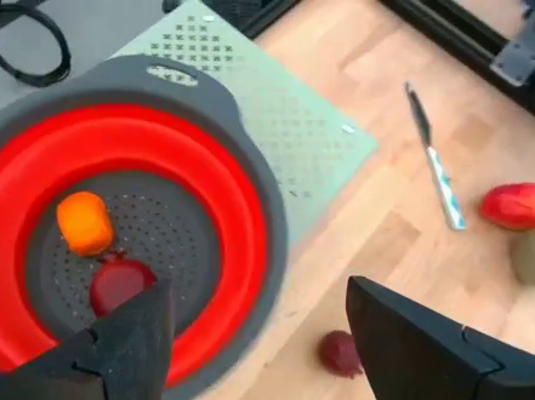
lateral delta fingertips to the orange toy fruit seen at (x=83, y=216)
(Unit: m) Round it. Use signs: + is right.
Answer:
-0.10
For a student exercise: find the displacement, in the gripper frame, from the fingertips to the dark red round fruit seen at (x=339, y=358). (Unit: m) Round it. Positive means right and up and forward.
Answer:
0.11, -0.21, 0.23
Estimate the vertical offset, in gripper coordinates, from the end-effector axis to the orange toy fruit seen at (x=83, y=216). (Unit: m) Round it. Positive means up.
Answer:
-0.03
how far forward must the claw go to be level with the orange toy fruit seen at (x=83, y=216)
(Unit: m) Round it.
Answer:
0.15
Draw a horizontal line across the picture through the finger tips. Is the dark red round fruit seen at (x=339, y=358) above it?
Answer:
no
